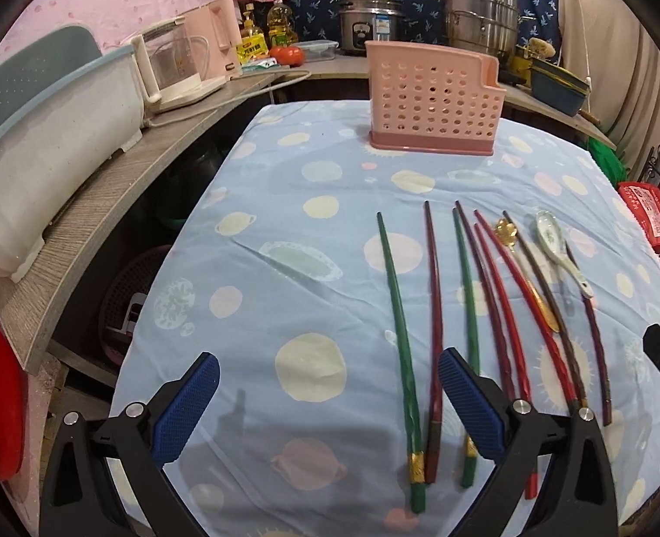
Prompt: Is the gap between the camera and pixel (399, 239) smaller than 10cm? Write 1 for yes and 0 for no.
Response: 0

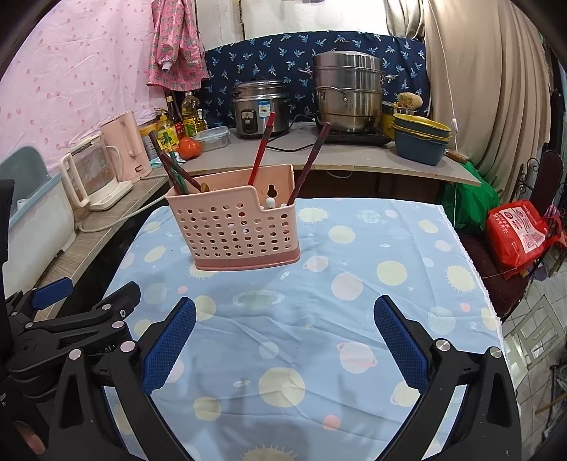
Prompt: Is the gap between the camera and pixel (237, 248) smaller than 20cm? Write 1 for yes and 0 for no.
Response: 0

